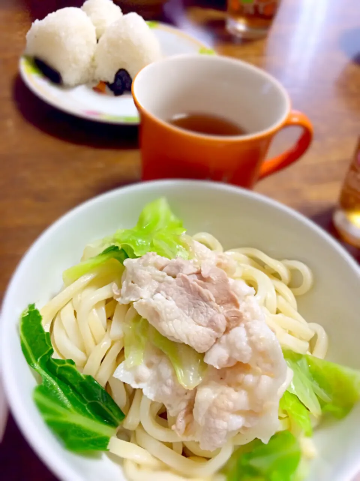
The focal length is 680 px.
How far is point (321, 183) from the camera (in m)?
0.620
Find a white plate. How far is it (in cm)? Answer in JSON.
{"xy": [98, 101], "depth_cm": 54.3}
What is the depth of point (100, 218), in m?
0.476
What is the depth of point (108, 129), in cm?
62.1
